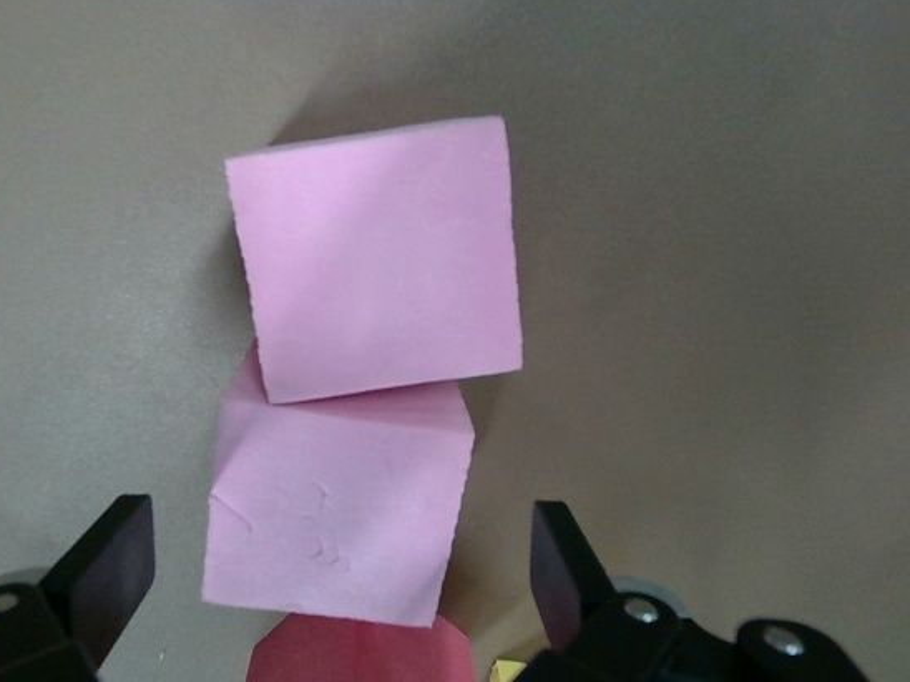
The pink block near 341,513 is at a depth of 6 inches.
